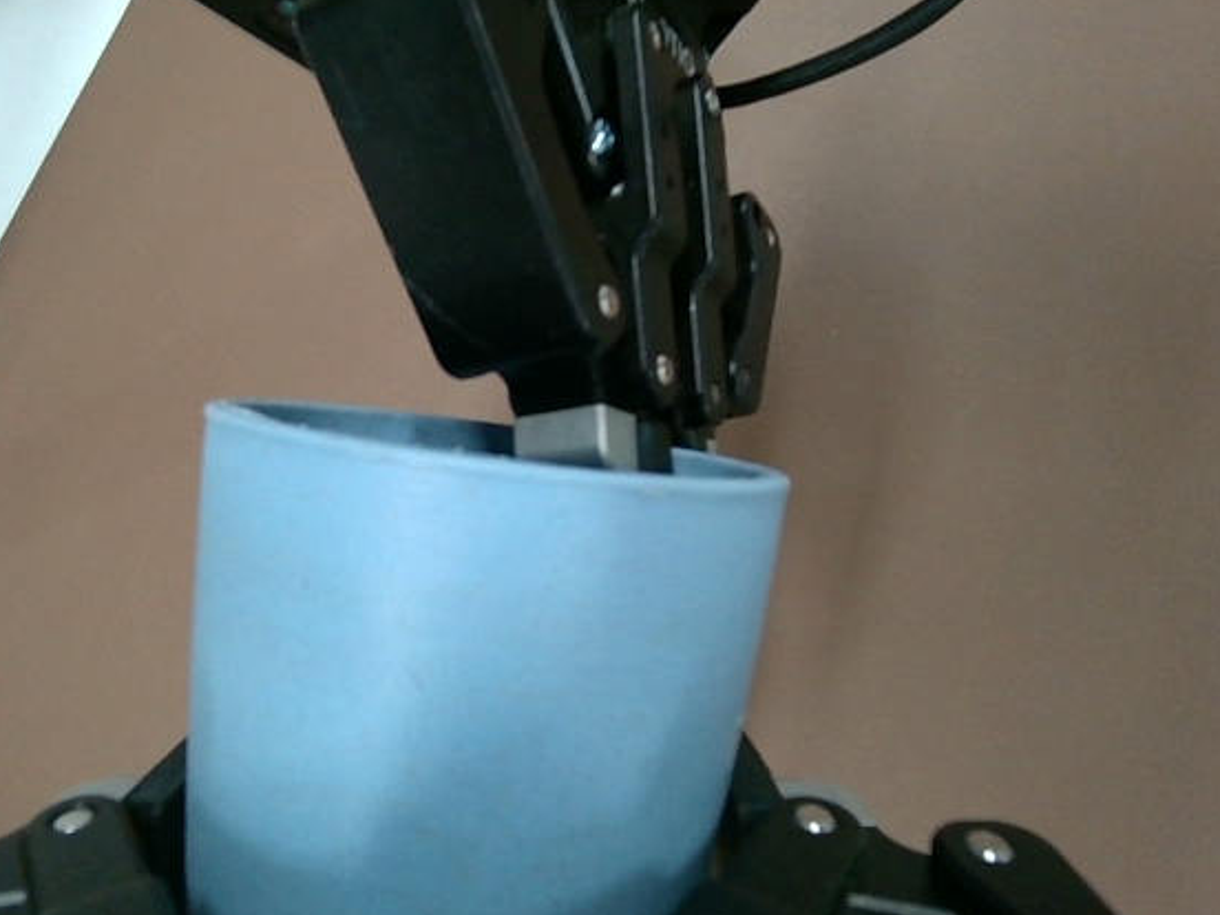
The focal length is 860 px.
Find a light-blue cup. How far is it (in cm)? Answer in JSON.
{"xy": [474, 657], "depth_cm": 9.2}
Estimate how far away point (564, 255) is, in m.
0.126
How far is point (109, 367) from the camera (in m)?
0.501
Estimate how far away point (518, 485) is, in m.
0.088
